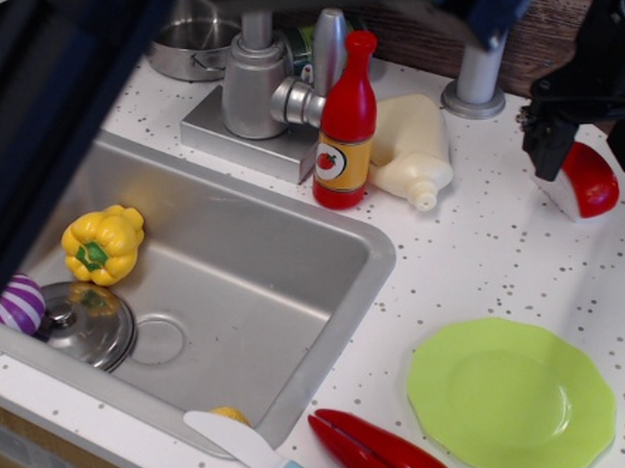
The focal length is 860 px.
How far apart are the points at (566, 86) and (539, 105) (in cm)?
1.6
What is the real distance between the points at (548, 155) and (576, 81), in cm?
4.3
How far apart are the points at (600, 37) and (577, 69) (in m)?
0.02
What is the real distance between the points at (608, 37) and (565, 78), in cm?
2.8
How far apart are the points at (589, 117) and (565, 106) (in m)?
0.02
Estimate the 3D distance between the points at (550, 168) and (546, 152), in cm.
1.7
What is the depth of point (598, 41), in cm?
44.1
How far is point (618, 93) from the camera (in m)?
0.44
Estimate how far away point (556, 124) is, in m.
0.45
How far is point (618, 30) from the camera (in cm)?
42.3
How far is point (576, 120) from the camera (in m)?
0.46
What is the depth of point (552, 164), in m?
0.47
